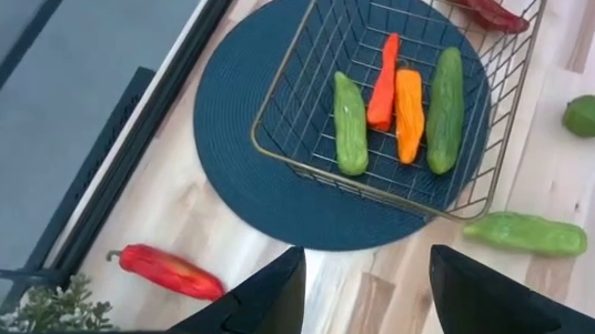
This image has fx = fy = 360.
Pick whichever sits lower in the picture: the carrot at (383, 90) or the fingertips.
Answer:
The fingertips are lower in the picture.
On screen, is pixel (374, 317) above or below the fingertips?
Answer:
In the picture, pixel (374, 317) is below the fingertips.
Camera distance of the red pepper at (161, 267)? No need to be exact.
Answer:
Close to 40 centimetres.
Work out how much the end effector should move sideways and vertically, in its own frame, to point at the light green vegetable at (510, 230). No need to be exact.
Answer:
The alignment correction needed for the light green vegetable at (510, 230) in the gripper frame is 18 centimetres to the right and 10 centimetres down.
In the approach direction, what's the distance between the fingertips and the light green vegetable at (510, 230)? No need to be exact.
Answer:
Still 25 centimetres.
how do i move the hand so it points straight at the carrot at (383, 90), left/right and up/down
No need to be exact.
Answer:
5 centimetres to the right and 3 centimetres up to line up with the carrot at (383, 90).
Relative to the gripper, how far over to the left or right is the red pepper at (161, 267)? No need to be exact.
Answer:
20 centimetres to the left to line up with the red pepper at (161, 267).
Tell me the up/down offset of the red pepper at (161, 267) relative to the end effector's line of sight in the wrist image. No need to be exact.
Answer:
Shift 15 centimetres down to line up.
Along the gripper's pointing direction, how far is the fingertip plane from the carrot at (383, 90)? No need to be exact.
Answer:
Around 36 centimetres forward.
